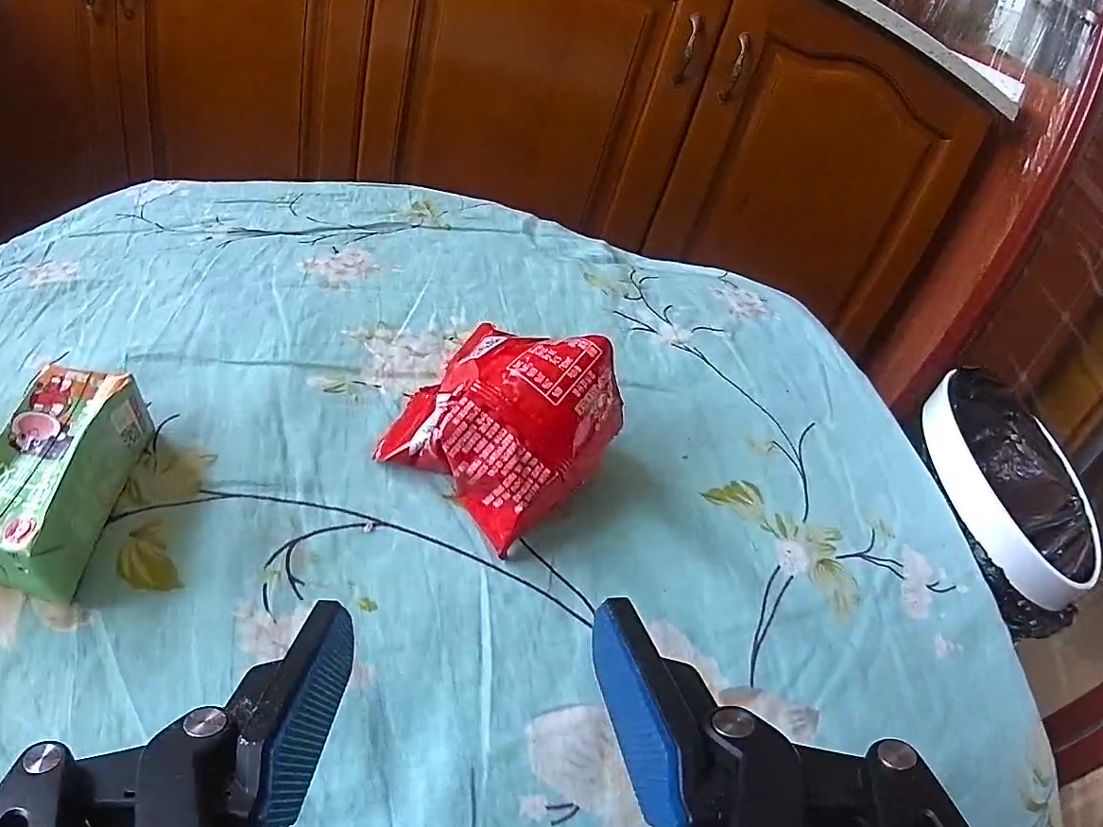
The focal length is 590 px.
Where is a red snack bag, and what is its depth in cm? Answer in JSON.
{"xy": [510, 431], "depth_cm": 19.4}
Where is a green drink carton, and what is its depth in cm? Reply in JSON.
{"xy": [47, 469], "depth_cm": 16.3}
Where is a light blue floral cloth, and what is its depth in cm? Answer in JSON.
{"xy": [402, 270], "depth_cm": 31.4}
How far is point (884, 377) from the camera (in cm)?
84.7
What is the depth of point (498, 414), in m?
0.20
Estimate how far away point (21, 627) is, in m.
0.15
